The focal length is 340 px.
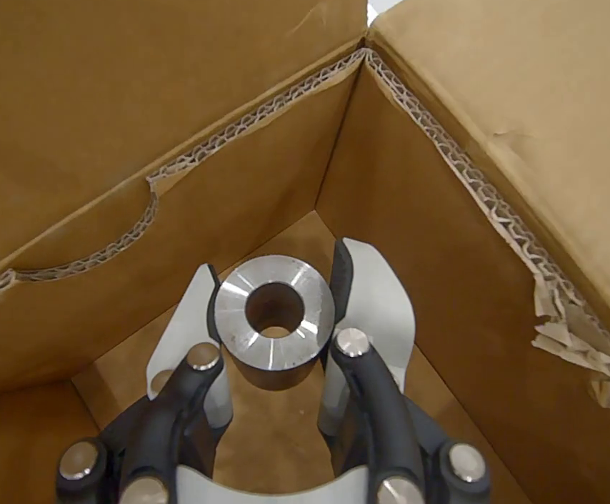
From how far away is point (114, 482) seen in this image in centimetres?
6.7

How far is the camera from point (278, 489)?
232mm

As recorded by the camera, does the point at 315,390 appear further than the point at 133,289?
Yes

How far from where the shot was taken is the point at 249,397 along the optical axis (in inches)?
9.49

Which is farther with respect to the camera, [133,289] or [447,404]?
[447,404]

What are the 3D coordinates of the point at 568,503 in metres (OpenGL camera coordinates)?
(0.154, -0.147, -0.197)

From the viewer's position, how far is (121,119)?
0.10 metres

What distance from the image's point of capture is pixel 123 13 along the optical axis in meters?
0.07

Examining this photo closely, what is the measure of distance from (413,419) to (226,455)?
20.1 centimetres

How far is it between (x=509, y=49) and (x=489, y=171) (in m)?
0.04

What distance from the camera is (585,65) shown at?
11.4 centimetres

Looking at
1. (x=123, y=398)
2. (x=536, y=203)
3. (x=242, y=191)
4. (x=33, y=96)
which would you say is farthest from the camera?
(x=123, y=398)

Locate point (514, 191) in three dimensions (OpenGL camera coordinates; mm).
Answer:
(68, 19, -113)

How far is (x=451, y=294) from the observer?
0.18 metres

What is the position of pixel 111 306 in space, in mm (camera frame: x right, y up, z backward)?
(-104, -31, -180)

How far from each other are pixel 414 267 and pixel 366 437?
0.434 ft

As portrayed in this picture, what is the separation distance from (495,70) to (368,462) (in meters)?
0.12

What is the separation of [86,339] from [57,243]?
0.10m

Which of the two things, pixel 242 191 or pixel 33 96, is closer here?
pixel 33 96

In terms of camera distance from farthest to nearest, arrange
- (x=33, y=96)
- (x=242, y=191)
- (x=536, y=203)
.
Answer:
(x=242, y=191), (x=536, y=203), (x=33, y=96)

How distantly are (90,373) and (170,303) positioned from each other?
0.245 feet

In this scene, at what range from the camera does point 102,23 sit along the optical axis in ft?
0.24

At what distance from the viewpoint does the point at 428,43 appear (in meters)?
0.12
